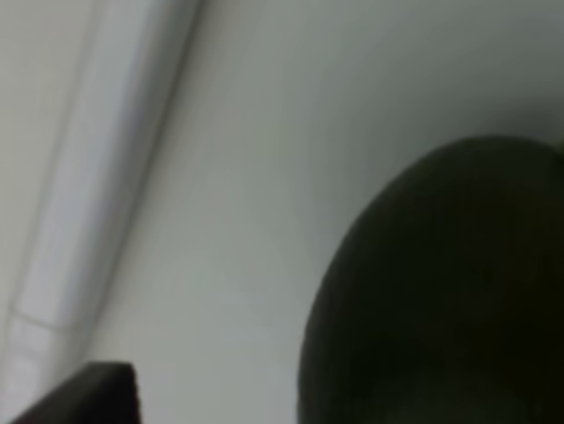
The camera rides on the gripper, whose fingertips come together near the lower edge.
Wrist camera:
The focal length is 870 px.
Image up/down needed from the gripper's centerline for the marker at <109, 141>:
Up.
gripper aim correction toward the lime at <480, 330>:
Right by 0.7 centimetres; up by 0.4 centimetres.
fingers to the lime at <480, 330> forward along the tool axis:
1.2 centimetres.
the marker at <109, 141> left/right of gripper:
Left.
